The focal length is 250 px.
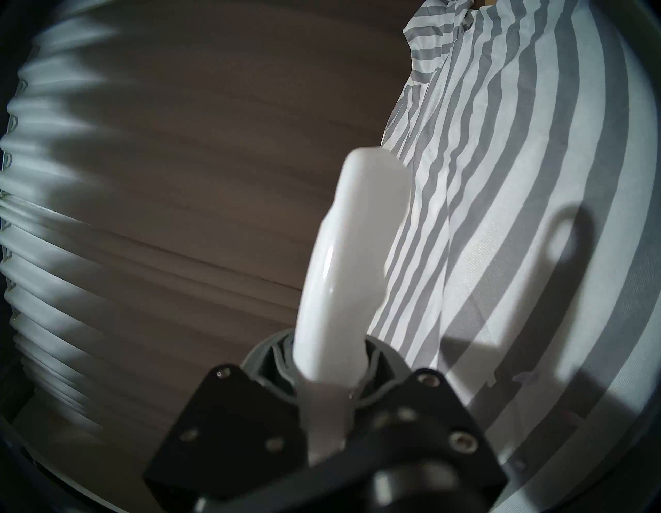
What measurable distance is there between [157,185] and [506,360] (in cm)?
119.8

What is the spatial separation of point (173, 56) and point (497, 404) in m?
1.275

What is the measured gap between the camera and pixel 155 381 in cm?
120.3

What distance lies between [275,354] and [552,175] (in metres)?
0.133

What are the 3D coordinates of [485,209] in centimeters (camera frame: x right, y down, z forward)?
(8.6, -2.5, 12.9)

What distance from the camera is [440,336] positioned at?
0.130 m

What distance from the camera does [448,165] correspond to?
18.7cm

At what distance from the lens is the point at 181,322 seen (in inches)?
43.14

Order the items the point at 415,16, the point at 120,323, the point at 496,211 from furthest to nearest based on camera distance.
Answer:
the point at 120,323, the point at 415,16, the point at 496,211

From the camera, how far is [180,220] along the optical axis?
0.989 meters

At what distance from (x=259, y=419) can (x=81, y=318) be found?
1686 mm

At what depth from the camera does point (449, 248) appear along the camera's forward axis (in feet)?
0.490

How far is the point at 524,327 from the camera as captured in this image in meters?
0.087

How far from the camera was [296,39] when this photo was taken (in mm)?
794

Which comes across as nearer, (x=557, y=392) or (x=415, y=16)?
(x=557, y=392)

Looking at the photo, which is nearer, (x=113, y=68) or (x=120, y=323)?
(x=113, y=68)

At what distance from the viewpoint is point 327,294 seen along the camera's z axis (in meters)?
0.081

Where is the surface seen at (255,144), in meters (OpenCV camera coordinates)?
(-0.272, -0.417, 0.925)

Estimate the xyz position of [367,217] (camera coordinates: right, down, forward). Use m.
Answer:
(0.013, -0.012, 0.082)

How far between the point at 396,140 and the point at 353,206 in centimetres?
29.3

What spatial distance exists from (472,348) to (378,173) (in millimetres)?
91

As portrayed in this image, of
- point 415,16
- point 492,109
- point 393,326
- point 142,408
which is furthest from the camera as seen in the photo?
point 142,408

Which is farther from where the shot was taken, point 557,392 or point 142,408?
point 142,408
